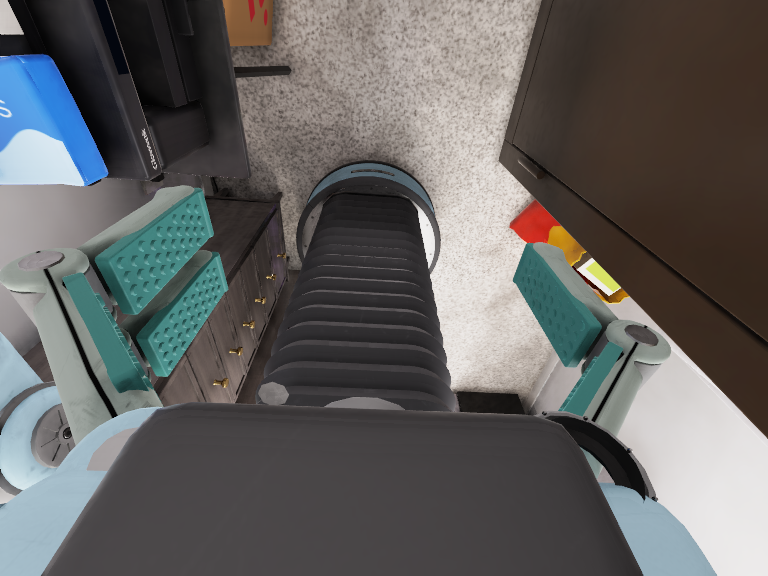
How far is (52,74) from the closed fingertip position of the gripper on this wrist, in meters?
0.379

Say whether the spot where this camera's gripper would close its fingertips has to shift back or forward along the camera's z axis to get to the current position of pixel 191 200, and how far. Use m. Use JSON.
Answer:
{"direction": "back", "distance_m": 0.022}

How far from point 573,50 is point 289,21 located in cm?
77.7

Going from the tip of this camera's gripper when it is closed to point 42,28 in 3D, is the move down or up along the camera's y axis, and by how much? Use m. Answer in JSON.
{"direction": "up", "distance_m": 0.228}

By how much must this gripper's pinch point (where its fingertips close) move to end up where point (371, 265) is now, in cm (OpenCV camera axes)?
(-2.2, -3.4, 57.8)

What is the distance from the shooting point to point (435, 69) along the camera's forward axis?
1032 mm

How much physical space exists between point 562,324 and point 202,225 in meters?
0.127

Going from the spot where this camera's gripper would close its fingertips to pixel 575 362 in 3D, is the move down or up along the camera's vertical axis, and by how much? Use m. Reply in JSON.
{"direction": "down", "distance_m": 0.037}

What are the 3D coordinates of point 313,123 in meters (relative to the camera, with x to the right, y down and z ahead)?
(-0.241, -0.562, 1.124)

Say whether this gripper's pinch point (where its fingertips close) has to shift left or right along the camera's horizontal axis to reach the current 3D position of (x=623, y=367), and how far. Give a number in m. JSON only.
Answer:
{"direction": "right", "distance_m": 0.063}

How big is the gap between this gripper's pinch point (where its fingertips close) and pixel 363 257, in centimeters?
58.8

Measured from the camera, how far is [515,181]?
1.244 m

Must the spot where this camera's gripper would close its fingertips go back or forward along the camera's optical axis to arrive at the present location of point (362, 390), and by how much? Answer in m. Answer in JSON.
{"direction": "forward", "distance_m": 0.322}

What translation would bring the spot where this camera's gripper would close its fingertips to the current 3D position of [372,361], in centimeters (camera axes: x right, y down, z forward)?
(-1.2, 12.6, 36.6)

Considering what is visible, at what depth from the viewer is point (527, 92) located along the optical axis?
0.987m

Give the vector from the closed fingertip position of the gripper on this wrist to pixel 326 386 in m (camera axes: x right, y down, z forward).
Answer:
(-0.075, 0.152, 0.327)

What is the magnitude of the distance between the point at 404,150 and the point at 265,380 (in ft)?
3.181

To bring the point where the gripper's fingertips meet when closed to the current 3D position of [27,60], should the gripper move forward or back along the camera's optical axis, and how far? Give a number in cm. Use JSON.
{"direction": "forward", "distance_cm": 14.4}

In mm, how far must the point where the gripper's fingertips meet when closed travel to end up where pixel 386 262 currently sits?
585

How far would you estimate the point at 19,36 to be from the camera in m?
0.292
